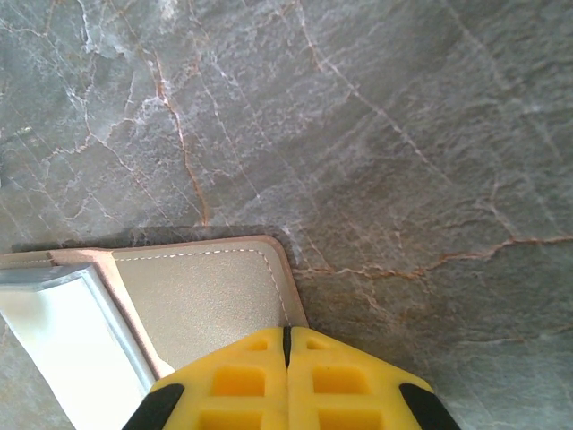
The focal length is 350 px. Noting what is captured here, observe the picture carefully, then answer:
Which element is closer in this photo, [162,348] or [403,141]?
[403,141]

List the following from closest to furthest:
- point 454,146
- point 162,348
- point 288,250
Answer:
point 454,146 → point 288,250 → point 162,348

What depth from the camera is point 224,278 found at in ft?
0.310

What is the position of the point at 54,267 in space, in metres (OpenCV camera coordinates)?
(-0.089, 0.021, 0.131)

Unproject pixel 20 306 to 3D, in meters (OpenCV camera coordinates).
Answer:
(-0.105, 0.037, 0.135)

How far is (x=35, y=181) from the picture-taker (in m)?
0.123

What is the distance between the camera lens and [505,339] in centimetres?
7.0

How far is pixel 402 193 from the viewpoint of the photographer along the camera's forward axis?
2.64 inches

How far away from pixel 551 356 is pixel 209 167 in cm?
8.2

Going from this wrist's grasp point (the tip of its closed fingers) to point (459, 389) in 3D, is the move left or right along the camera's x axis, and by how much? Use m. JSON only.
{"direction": "right", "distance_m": 0.039}

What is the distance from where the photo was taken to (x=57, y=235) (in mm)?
131

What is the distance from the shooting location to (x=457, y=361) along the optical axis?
0.077 metres

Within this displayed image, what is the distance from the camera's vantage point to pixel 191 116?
81mm

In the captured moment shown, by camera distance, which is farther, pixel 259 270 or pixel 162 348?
pixel 162 348

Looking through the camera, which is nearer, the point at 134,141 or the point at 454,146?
the point at 454,146

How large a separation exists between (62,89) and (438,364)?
0.121 metres

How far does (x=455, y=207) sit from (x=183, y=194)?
0.065m

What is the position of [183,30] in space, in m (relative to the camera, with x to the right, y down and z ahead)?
(-0.022, -0.038, 0.073)

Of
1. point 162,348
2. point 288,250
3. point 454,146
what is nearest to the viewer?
point 454,146

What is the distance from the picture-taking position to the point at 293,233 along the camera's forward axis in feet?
0.270

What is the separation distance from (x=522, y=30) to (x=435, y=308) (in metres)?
0.053

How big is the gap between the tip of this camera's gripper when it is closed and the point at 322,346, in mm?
17

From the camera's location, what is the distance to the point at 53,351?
0.143m

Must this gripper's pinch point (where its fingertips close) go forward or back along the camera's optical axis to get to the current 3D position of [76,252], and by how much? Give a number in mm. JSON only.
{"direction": "forward", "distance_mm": 30}

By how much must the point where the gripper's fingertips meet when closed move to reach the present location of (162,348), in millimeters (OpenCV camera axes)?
(-45, 12, 27)
